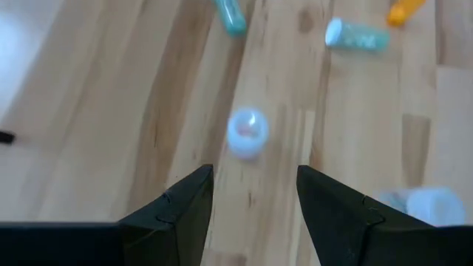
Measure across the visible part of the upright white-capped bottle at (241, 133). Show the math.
True span ≈ 3.1 cm
Edges: (227, 133), (267, 133)
Span in the image = 267 - 227 = 40 px
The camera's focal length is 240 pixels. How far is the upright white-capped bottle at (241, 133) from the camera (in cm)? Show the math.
Distance = focal length × true span / span in the image = 240 × 3.1 / 40 = 18.6 cm
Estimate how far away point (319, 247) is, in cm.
8.5
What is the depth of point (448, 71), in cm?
27.3
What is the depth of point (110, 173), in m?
0.232
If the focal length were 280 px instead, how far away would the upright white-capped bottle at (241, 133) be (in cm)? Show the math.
Distance = focal length × true span / span in the image = 280 × 3.1 / 40 = 21.7 cm
